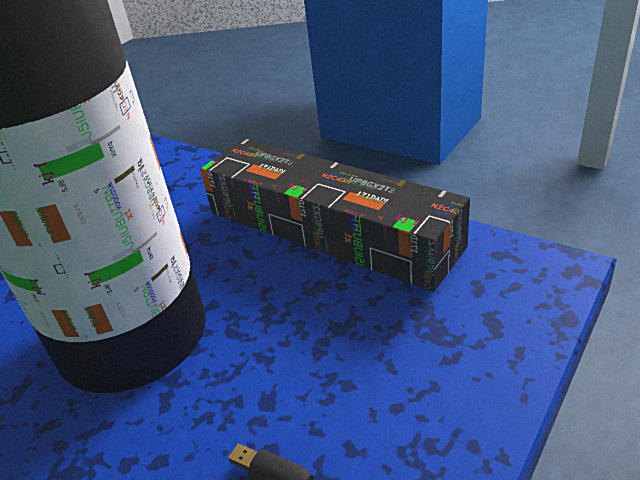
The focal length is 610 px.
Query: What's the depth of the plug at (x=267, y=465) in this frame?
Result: It's roughly 26.5 cm from the lens.
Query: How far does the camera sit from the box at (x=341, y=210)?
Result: Its depth is about 36.3 cm.
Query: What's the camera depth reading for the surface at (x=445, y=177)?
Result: Around 163.0 cm.
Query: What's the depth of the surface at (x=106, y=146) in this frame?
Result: Roughly 25.3 cm.
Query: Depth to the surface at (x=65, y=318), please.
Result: Estimated at 28.8 cm.
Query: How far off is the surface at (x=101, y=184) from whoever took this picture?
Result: About 25.7 cm.
